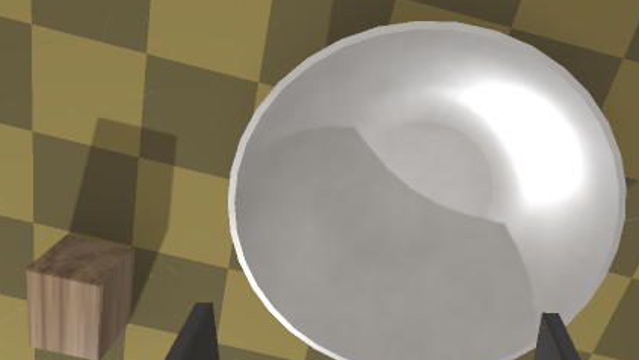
Of the two, the bowl at (426, 198) and point (606, 183), the one nearest the camera is point (606, 183).
Straight-line distance, the block at (79, 297) to the bowl at (426, 198): eighteen centimetres.
Seen from the camera, of point (428, 85) and the block at (79, 297) the further one is the block at (79, 297).
The 3D distance between point (606, 183) and point (225, 144) comes to eighteen centimetres.
Point (70, 244) has a depth from the camera of thirty centimetres.
The depth of point (334, 150) is twenty-six centimetres.
The direct distance between point (428, 85) and point (56, 167) works out to twenty centimetres.
